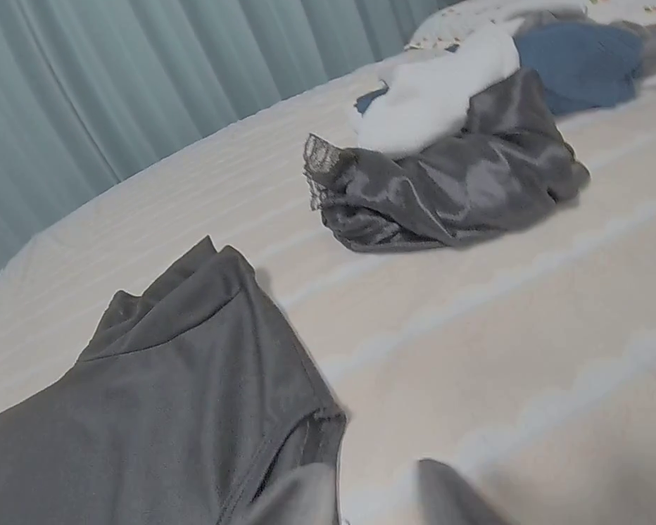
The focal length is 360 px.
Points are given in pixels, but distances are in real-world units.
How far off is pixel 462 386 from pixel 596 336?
69 mm

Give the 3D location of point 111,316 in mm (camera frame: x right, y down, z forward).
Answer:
(-202, 48, 313)

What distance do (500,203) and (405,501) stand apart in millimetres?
176

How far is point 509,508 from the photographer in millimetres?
106

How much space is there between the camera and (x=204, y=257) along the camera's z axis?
0.983 feet

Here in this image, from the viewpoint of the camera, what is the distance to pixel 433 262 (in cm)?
22.8

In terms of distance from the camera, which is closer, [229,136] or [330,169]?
[330,169]

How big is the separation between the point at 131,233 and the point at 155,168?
60.3cm

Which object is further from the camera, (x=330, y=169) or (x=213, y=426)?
(x=330, y=169)

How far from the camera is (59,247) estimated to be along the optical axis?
0.80m

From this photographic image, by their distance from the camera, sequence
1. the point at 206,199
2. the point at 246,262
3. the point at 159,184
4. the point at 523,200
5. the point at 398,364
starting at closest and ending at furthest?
the point at 398,364
the point at 523,200
the point at 246,262
the point at 206,199
the point at 159,184

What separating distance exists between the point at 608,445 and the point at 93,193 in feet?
6.14

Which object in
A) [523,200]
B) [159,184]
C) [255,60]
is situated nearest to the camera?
[523,200]

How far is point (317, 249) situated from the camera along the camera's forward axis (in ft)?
0.97

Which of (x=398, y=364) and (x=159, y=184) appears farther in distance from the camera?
(x=159, y=184)

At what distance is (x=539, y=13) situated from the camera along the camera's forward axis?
1.130ft

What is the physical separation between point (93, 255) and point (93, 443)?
463mm

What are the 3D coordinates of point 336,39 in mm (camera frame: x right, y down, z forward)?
(22, -881, 1322)

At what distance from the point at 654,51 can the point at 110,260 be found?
0.76 m

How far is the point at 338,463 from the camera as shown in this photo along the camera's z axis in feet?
0.49

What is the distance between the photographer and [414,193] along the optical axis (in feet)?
0.78

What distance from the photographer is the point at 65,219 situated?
1.14m

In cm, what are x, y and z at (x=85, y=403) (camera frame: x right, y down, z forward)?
(-19.1, 10.7, 24.6)
